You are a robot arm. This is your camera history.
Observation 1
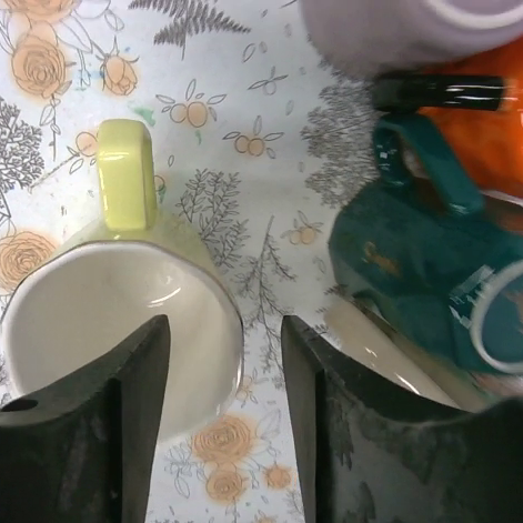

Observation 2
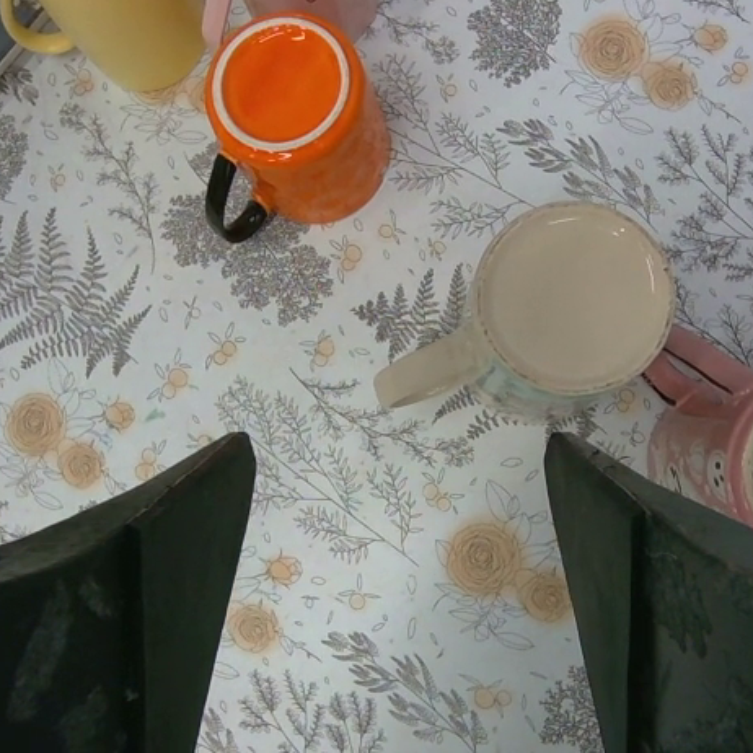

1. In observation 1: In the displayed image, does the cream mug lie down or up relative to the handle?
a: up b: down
b
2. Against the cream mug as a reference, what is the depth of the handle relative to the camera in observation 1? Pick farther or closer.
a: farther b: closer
b
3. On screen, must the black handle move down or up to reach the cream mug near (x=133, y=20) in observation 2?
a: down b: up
b
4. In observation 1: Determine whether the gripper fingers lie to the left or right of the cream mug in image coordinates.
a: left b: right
b
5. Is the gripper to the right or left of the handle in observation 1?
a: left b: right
b
